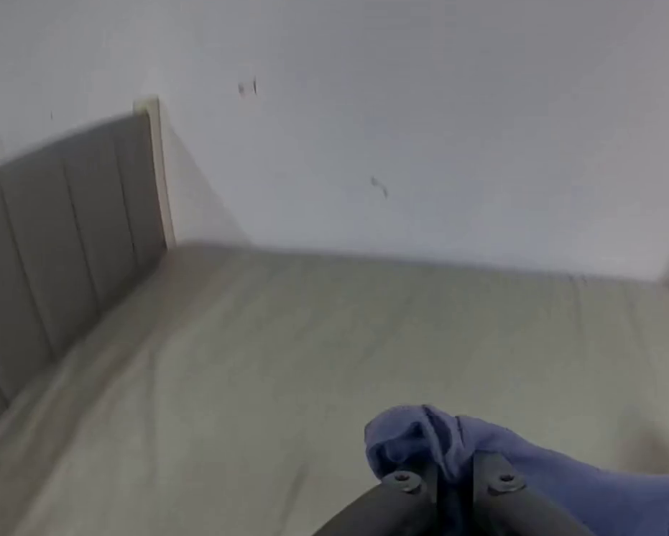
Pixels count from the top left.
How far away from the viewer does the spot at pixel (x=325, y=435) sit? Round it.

53 cm

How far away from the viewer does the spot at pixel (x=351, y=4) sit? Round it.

79 cm

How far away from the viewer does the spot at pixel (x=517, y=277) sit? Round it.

90 cm

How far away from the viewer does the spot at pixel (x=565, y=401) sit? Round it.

54 cm

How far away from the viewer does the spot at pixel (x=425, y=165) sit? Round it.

91 cm

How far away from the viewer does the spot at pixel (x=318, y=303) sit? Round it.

83 cm

